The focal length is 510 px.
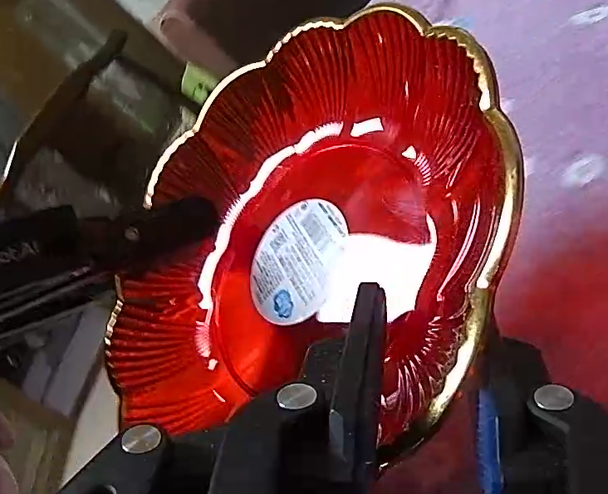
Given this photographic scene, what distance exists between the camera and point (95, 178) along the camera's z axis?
83.8cm

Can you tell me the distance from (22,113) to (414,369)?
323.6 cm

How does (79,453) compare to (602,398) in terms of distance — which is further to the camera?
(79,453)

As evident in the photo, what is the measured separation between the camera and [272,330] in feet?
0.572

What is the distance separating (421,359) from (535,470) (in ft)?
0.179

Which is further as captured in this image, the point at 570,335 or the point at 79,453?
the point at 79,453

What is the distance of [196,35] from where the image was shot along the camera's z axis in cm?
129.6

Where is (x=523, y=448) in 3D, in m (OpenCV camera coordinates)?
(0.032, 0.033, 0.070)

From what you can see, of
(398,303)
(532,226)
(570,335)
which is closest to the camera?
(398,303)

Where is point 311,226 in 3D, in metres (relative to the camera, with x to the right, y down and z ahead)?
(0.003, -0.007, 0.172)

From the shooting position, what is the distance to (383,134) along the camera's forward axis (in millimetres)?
160

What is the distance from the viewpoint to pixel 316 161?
7.14 inches

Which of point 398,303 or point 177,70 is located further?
point 177,70

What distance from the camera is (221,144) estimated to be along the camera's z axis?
8.08 inches

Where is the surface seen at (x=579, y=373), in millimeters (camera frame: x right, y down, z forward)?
(98, 51, 166)

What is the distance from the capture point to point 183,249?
196 mm

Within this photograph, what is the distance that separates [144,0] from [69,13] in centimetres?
53.3

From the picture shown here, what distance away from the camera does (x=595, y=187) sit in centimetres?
20.1

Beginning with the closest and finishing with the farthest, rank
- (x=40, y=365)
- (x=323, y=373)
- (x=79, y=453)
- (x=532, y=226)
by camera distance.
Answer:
(x=323, y=373) < (x=532, y=226) < (x=79, y=453) < (x=40, y=365)

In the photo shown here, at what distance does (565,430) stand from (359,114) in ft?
0.420

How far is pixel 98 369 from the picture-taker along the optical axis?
9.806 ft

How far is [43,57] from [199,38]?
2.085 meters

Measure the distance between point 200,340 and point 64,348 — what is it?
432.3 cm
